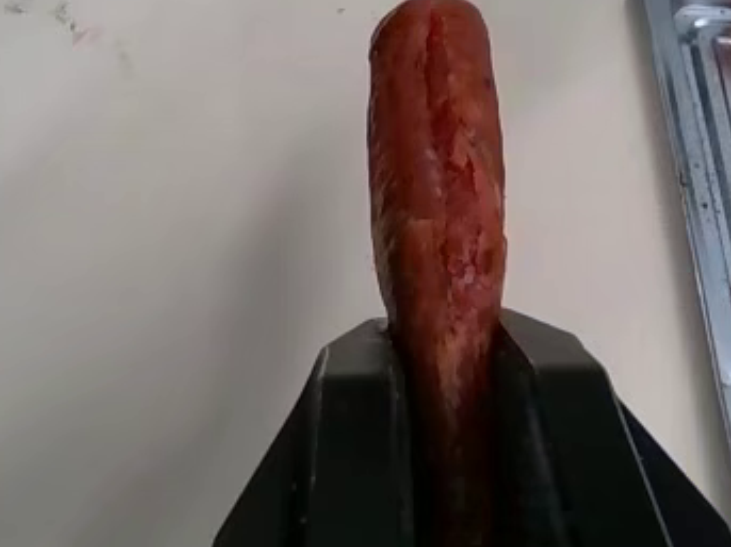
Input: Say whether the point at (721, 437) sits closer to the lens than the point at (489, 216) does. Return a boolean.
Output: false
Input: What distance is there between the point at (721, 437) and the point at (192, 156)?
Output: 14.3 cm
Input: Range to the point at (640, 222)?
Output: 21.5 cm
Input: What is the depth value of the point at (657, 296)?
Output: 20.7 cm
